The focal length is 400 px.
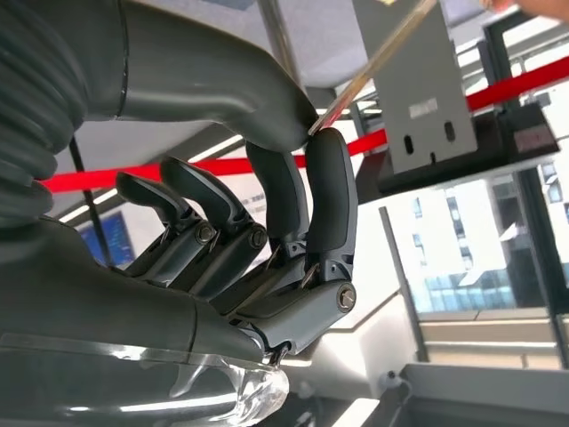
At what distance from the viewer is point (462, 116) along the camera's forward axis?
86.6cm

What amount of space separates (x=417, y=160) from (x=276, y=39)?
2.511 feet

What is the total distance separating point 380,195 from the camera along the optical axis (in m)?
0.972

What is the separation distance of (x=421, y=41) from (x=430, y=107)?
0.520 feet

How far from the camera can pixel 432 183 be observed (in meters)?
0.895

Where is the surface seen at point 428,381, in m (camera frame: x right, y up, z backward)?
(1.269, -1.482, -3.382)

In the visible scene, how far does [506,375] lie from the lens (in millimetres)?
3006

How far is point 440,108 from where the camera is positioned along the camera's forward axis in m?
0.893

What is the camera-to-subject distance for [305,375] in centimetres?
349.2

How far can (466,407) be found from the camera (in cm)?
314.0

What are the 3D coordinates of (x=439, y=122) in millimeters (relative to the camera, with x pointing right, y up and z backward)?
(362, 213, -896)

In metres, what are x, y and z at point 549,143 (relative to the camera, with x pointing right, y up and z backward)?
(0.560, 0.147, -0.788)

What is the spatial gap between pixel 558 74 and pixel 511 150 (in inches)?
8.21

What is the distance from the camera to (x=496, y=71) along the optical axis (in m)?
2.759

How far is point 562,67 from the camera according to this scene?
2.722 feet

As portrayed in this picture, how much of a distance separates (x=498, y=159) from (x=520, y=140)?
0.267 ft
